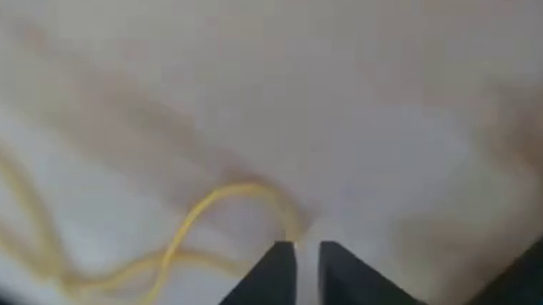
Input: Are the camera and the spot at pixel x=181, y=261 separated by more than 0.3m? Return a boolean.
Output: False
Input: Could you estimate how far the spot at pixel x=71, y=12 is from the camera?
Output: About 0.127m.
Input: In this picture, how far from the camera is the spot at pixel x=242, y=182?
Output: About 0.149m.
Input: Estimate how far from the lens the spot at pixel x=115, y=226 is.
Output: About 0.155m.
